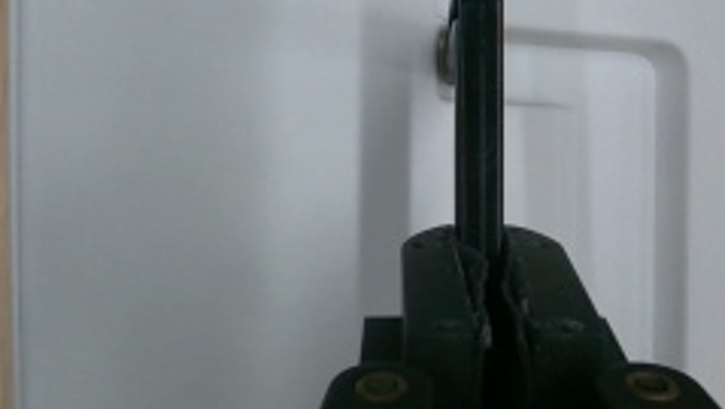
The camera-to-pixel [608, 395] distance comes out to 6.8 centimeters.
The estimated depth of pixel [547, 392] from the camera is 7.5 centimeters.
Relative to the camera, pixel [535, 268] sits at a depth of 9.2 centimeters.
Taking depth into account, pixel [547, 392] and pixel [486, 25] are 5.6 centimeters apart.
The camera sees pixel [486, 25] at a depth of 10.2 centimeters.
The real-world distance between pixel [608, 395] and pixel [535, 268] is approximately 2.7 centimeters.
